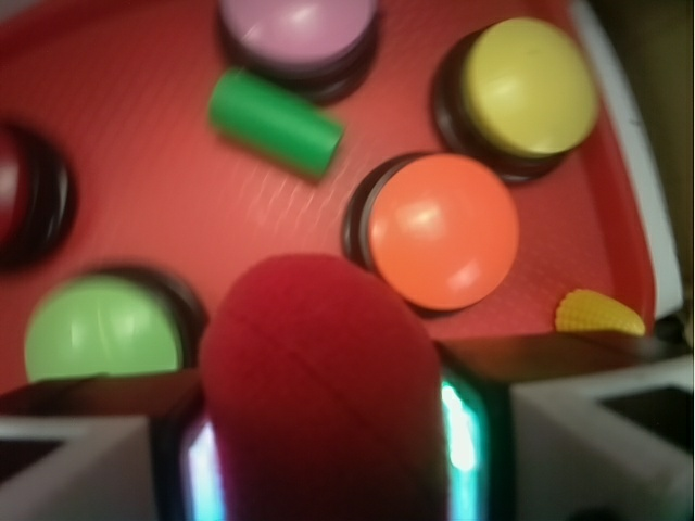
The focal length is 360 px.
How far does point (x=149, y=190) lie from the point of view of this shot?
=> ~0.184 meters
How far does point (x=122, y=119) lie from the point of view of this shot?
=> ~0.182 meters
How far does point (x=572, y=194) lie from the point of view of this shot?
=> ~0.205 meters
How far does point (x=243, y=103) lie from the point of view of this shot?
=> ~0.161 meters
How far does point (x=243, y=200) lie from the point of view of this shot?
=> ~0.188 meters
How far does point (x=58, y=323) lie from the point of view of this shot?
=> ~0.150 meters
